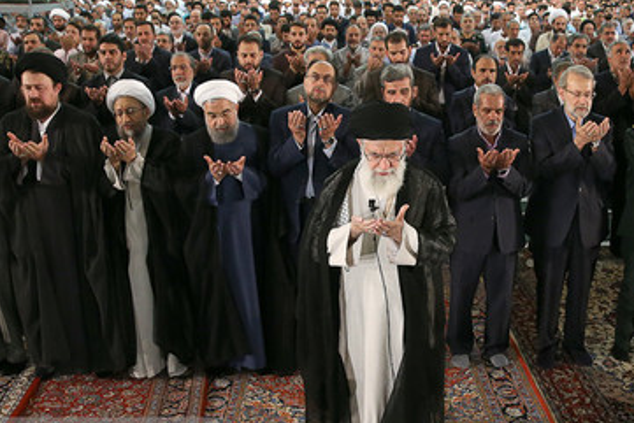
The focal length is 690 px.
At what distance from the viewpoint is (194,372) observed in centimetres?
443

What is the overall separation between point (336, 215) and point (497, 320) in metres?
1.85

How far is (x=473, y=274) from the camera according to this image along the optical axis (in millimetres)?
4219

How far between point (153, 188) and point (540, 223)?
2.31 meters

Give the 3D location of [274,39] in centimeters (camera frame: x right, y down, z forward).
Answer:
(-54, -231, 962)

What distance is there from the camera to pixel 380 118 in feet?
9.00

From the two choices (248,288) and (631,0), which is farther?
(631,0)

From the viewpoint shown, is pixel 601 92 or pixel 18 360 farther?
pixel 601 92

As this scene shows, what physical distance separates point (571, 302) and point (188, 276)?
2381 mm

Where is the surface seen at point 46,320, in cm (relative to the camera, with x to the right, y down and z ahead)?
(-157, 64, 423)

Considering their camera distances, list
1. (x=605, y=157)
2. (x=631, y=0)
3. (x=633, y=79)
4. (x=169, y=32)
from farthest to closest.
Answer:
(x=631, y=0)
(x=169, y=32)
(x=633, y=79)
(x=605, y=157)

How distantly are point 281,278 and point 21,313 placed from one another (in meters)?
1.56

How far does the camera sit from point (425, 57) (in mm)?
7551

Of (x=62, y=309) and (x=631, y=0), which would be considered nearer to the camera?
(x=62, y=309)

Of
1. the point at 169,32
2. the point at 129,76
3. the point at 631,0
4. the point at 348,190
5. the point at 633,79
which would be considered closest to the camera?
the point at 348,190

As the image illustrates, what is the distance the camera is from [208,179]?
4010 mm

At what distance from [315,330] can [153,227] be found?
150cm

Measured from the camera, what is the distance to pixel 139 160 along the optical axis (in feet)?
13.4

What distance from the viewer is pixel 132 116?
4066mm

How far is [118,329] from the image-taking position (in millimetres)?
4260

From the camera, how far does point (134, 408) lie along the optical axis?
13.4 ft

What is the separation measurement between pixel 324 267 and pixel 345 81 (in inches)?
181

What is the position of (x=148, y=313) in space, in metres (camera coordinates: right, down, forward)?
(-0.99, 0.61, 4.25)
